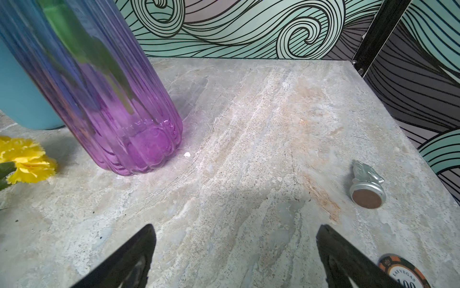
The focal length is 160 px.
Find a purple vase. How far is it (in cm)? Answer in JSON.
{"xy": [71, 41], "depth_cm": 10.7}
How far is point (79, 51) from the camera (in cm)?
11.1
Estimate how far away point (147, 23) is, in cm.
38.0
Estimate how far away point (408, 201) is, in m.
0.188
